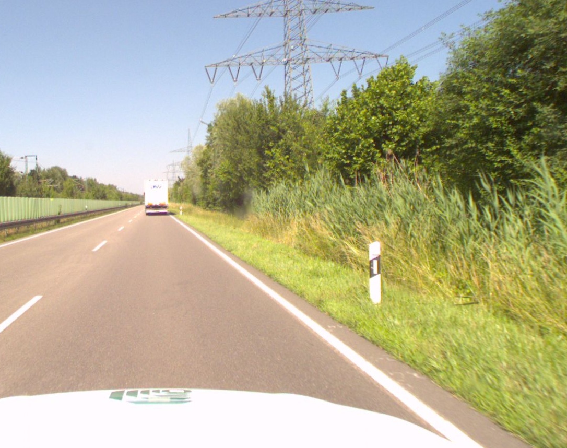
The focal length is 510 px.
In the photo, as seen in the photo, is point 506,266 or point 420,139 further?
point 420,139

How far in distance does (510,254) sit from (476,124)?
16.5 ft

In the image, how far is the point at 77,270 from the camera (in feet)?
34.8

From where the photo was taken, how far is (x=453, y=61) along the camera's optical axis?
12162 mm

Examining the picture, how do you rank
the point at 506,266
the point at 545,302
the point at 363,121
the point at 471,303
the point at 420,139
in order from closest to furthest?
1. the point at 545,302
2. the point at 471,303
3. the point at 506,266
4. the point at 420,139
5. the point at 363,121

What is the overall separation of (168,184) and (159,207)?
4.88m

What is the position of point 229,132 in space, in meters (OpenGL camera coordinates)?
(-4.28, 6.65, -37.29)

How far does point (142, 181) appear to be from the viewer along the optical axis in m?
53.1

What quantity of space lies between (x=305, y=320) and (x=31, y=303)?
3937mm

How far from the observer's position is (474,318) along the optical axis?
6.30 m

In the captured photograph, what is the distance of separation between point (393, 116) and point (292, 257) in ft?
24.8

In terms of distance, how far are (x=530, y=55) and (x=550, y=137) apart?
4.97 ft

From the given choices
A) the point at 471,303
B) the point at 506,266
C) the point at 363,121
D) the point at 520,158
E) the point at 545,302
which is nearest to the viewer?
the point at 545,302

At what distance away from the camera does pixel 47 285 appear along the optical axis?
8.53m

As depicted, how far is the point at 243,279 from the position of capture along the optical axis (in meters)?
9.79

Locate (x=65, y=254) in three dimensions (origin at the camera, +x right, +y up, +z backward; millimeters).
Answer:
(-6493, -929, -13982)

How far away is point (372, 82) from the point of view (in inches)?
793

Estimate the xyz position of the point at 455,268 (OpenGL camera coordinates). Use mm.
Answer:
(2555, -690, -9321)

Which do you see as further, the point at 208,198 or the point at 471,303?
the point at 208,198

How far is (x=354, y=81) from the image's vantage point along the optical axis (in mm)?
19197

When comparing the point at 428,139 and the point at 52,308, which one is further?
the point at 428,139

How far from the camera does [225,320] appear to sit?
644 centimetres

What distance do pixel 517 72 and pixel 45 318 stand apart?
9227 mm
